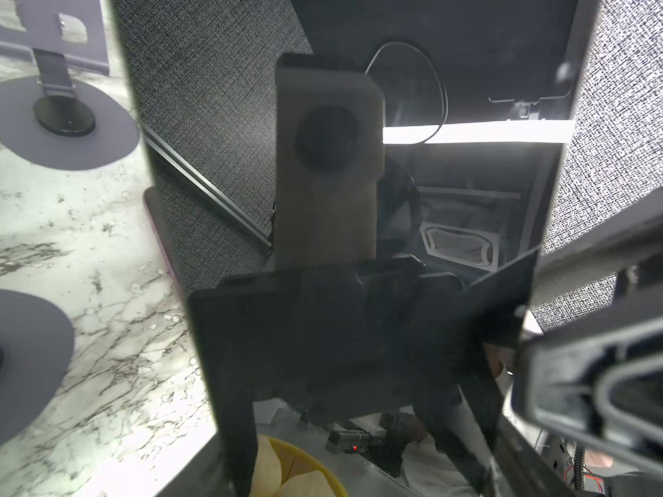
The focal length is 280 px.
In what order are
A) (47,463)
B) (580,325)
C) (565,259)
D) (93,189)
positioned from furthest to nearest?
(93,189), (47,463), (565,259), (580,325)

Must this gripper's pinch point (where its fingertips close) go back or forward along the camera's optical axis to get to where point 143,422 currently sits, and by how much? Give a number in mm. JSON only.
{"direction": "forward", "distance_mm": 96}

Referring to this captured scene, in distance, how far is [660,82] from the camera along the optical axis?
34.6 cm

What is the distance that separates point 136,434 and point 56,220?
0.476 ft

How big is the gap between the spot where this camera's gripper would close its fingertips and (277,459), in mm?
28

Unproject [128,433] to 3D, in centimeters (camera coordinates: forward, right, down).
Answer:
(18.3, -12.3, 10.6)

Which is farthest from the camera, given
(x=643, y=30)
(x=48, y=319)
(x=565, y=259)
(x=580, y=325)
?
(x=643, y=30)

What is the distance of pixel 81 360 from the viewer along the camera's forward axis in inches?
7.43

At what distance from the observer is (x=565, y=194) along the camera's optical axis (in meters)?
0.46

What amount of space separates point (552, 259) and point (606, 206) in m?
0.53

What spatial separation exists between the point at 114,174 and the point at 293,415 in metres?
0.25

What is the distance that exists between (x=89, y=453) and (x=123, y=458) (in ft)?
0.06

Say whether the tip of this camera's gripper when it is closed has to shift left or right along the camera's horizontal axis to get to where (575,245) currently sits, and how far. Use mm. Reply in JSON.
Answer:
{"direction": "right", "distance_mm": 60}

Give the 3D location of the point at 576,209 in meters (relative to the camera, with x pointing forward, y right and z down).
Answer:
(0.447, 0.435, -0.066)

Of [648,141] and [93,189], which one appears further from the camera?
[648,141]

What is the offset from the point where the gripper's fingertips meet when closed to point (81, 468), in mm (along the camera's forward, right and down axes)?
(77, -148, 61)

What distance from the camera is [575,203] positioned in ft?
1.47

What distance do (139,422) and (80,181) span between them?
169 millimetres

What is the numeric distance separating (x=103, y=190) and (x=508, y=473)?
29.1 centimetres

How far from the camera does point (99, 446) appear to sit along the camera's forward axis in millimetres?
176

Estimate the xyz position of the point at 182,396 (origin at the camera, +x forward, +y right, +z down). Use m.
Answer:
(0.202, -0.100, 0.096)

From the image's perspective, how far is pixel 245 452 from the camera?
0.229ft

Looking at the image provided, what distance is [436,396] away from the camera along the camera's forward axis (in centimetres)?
6.7

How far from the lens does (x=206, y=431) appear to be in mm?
199

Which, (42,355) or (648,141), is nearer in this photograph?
(42,355)

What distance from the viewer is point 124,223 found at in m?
0.23

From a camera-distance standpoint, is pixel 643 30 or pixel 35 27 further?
pixel 643 30
